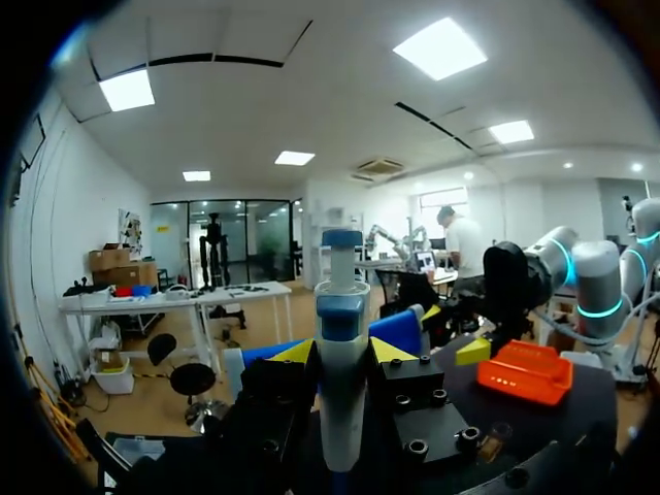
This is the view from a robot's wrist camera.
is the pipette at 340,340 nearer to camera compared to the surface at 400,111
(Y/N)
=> Y
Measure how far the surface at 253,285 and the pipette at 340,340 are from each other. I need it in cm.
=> 200.9 centimeters
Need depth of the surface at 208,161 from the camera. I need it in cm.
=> 304.5 centimeters
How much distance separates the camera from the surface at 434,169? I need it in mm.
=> 3809 millimeters
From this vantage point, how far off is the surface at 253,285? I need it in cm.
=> 191.1 centimeters
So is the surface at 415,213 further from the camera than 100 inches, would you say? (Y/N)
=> Y
